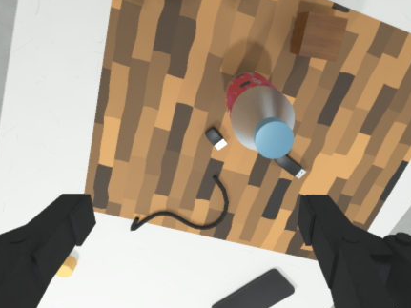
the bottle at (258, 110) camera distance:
253 mm
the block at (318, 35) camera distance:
326 mm
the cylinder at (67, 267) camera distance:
475 mm
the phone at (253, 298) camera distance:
516 mm
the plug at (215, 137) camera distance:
406 mm
